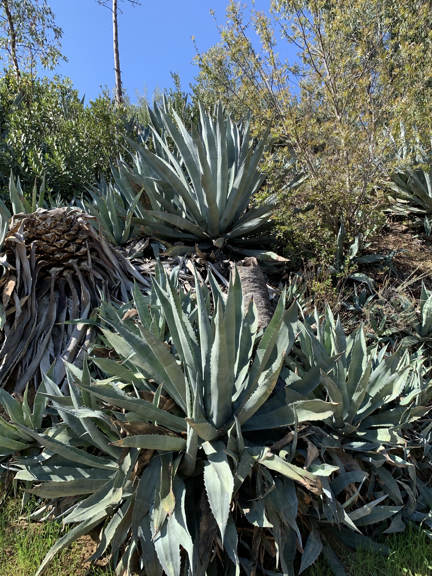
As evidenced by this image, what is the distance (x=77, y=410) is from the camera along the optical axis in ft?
7.52

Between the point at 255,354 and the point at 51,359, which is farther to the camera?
the point at 51,359

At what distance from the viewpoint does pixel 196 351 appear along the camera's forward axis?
2.48 meters

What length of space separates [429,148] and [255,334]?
205 inches

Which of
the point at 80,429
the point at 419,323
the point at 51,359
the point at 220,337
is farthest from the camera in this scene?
the point at 419,323

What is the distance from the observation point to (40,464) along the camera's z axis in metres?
2.33

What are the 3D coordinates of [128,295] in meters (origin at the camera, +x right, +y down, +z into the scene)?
(-0.79, 0.07, 3.68)

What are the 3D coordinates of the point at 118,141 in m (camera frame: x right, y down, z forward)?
(-1.59, -2.38, 6.60)

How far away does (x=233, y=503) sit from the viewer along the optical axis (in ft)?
6.95

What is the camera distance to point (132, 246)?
4277 mm

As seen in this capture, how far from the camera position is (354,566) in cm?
221

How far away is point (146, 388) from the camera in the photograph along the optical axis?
2574 millimetres

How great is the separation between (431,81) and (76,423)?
10.2m

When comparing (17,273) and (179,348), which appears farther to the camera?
(17,273)

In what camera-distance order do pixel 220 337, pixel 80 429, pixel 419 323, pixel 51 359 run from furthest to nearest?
pixel 419 323
pixel 51 359
pixel 80 429
pixel 220 337

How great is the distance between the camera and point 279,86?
4.84 meters

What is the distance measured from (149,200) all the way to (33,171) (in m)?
1.95

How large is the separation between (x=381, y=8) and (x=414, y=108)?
7.61 ft

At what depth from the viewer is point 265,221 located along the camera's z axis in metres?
4.35

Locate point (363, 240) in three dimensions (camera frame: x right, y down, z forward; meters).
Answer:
(1.72, -0.55, 4.71)

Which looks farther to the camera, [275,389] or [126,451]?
[275,389]

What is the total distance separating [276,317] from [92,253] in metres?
2.02

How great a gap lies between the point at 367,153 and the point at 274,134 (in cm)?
104
